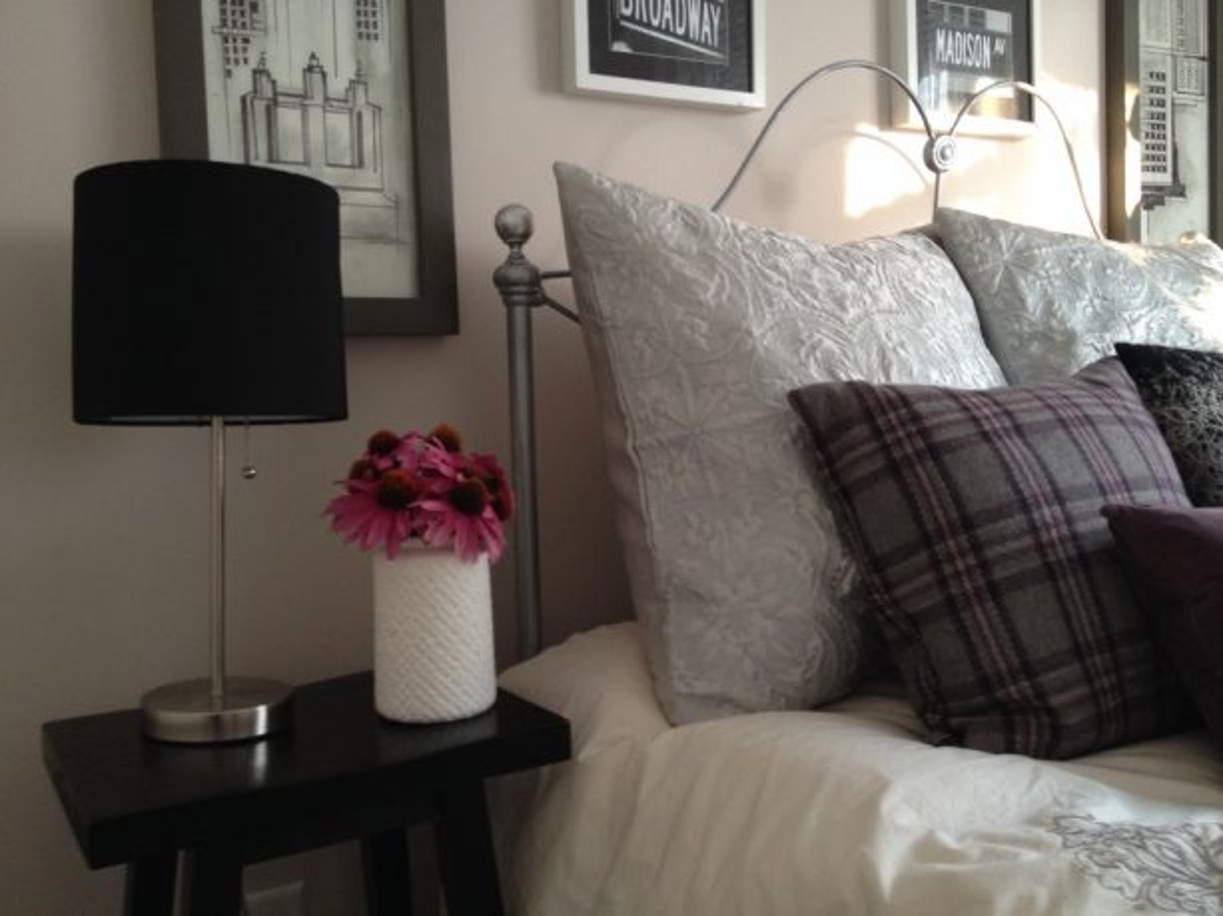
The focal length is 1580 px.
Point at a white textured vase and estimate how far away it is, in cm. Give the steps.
Position in the image: (431, 635)
Edge pixels: (427, 547), (435, 721)
Span in pixels = sqrt((435 - 427)^2 + (721 - 547)^2) = 174 px
Physical span ≈ 16.5 cm
Distance = focal length * physical span / span in pixels = 1580 * 16.5 / 174 = 149.8 cm
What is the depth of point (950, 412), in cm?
151.0
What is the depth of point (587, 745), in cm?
153.5
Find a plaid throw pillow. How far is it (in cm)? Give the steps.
Position in the image: (1002, 551)
Edge pixels: (918, 388), (1102, 747)
Span in pixels = sqrt((1102 - 918)^2 + (747 - 388)^2) = 403 px
Physical span ≈ 37.2 cm
Distance = focal length * physical span / span in pixels = 1580 * 37.2 / 403 = 145.8 cm
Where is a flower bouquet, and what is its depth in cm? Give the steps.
Position in the image: (427, 569)
Edge pixels: (417, 434), (439, 721)
Span in pixels = sqrt((439 - 417)^2 + (721 - 434)^2) = 288 px
Physical span ≈ 27.4 cm
Distance = focal length * physical span / span in pixels = 1580 * 27.4 / 288 = 150.3 cm
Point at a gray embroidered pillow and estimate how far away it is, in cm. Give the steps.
Position in the image: (737, 426)
Edge pixels: (737, 222), (749, 709)
Span in pixels = sqrt((749 - 737)^2 + (709 - 222)^2) = 487 px
Physical span ≈ 48.6 cm
Distance = focal length * physical span / span in pixels = 1580 * 48.6 / 487 = 157.7 cm
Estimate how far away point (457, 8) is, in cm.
187.1
